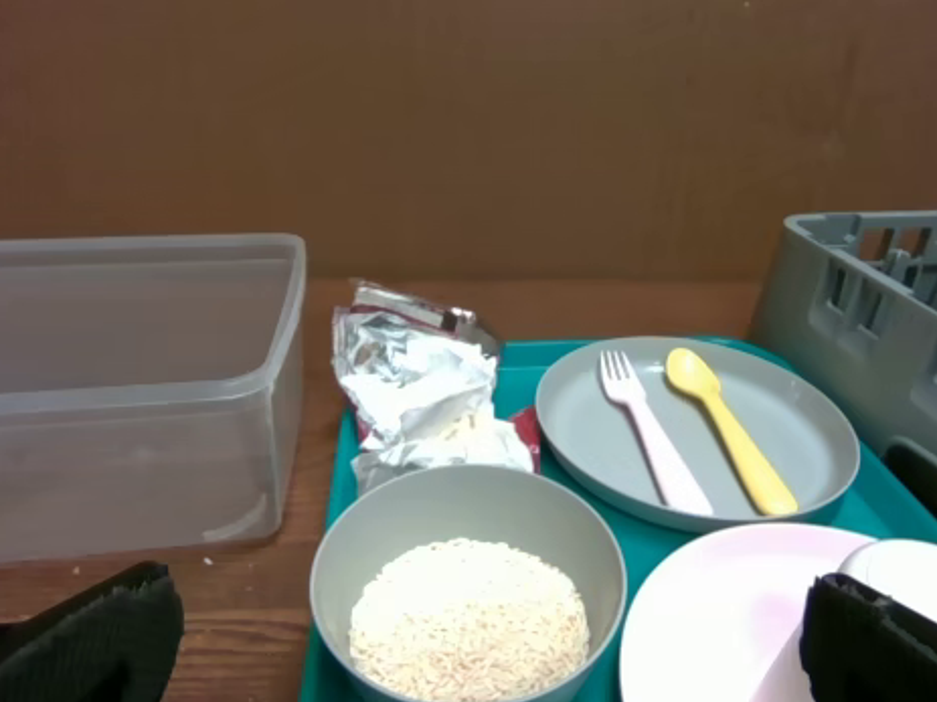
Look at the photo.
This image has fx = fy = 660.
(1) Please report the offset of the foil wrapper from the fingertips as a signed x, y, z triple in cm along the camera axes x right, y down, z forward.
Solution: [-4.5, -4.3, 29.3]
